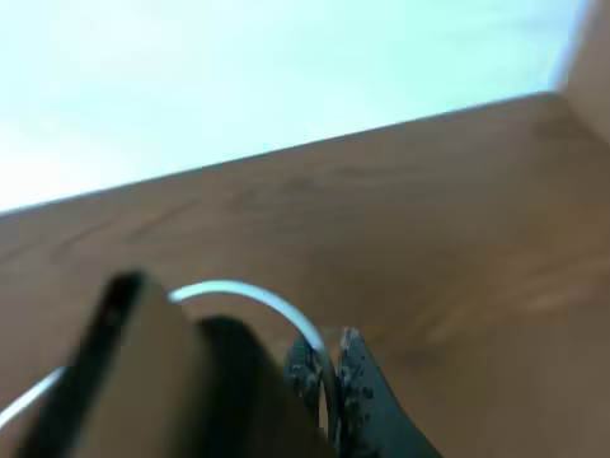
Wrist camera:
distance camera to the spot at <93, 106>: 0.515 m.
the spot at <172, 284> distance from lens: 0.521 m.
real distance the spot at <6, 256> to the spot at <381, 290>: 0.507 m.
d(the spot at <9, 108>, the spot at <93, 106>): 0.090 m.
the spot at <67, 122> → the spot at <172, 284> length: 0.240 m.
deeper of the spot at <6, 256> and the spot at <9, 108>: The spot at <6, 256>.
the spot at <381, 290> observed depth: 0.487 m.
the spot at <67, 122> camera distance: 0.522 m.
